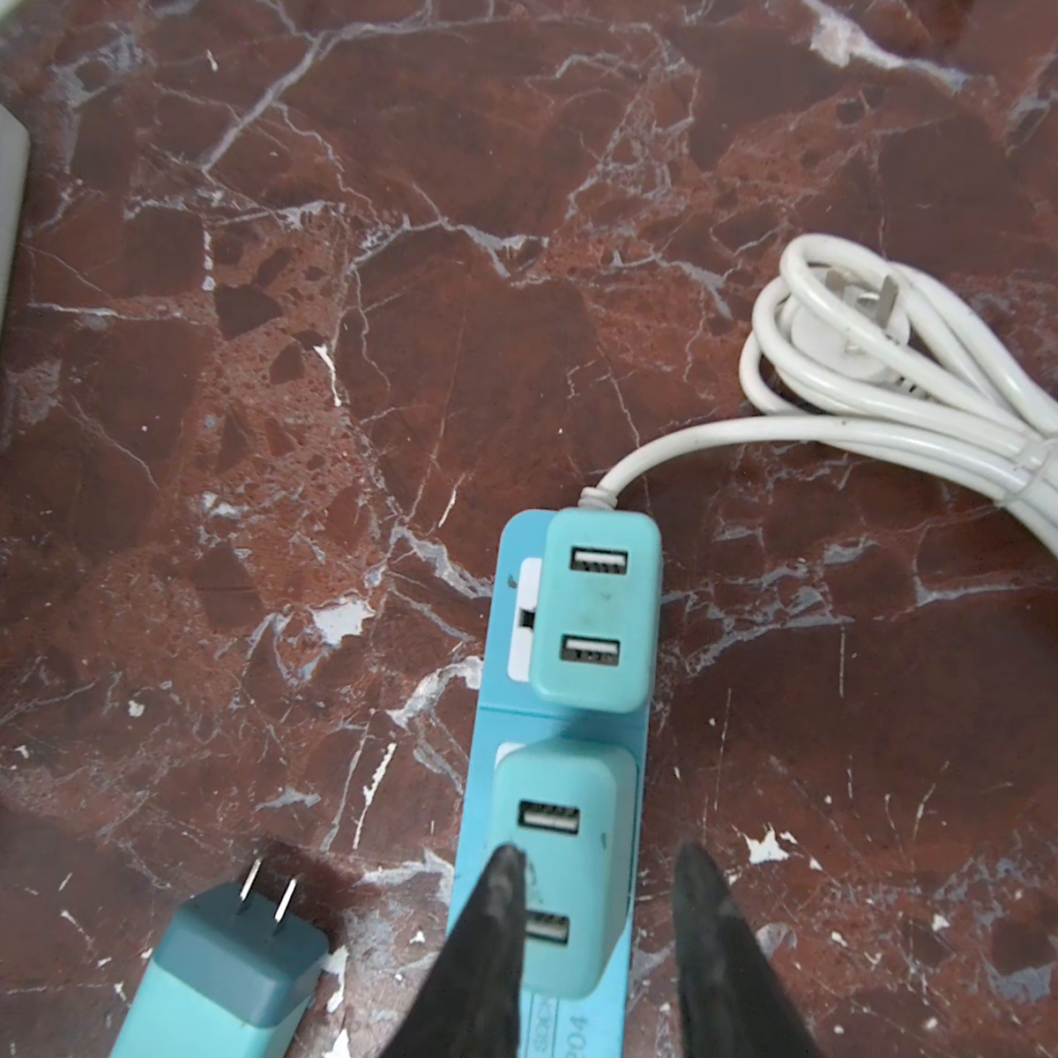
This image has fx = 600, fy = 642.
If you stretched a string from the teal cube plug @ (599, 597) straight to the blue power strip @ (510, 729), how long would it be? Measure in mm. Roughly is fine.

62

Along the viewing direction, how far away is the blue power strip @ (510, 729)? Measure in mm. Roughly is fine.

170

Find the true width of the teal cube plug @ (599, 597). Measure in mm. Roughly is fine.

26

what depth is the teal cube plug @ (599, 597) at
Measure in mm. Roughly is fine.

128

